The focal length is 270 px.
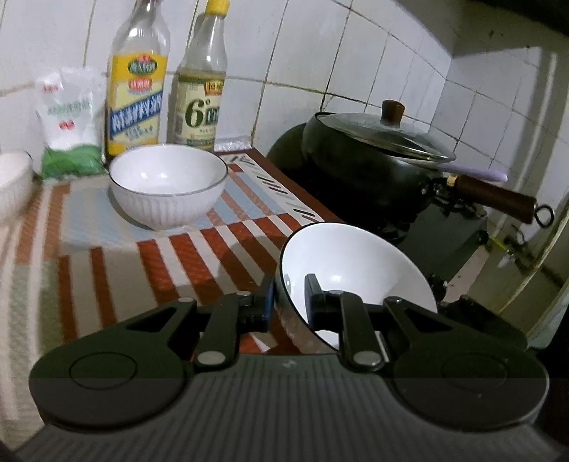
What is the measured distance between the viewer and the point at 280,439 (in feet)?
0.115

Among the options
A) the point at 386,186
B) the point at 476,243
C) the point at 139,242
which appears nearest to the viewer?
the point at 139,242

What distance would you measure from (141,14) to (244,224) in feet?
0.981

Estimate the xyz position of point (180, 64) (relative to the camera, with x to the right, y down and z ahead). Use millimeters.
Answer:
(-154, -226, 318)

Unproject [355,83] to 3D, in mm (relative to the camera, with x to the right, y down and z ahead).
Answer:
(160, -313, 544)

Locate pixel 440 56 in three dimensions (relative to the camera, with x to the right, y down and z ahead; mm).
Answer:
(527, -555, 668)

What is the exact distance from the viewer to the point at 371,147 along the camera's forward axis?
0.336 meters

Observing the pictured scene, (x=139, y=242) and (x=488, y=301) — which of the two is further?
(x=488, y=301)

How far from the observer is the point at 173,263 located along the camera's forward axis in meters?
0.215

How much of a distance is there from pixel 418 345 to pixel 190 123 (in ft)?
1.155

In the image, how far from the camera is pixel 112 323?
148 mm

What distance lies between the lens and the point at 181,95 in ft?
1.010

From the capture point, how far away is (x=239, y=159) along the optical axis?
0.438 meters

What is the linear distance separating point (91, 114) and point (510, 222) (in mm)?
1134

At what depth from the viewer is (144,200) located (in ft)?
0.628

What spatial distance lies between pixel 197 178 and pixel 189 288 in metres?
0.130

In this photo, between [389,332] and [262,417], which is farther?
[389,332]

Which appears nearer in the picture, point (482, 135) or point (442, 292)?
point (442, 292)

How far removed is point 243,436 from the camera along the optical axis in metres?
0.036

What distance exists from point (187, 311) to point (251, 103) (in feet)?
1.395

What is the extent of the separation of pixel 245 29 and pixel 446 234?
1.880 ft

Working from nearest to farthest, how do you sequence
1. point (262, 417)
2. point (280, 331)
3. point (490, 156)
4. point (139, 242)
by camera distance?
point (262, 417)
point (280, 331)
point (139, 242)
point (490, 156)

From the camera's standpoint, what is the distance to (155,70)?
0.260 metres
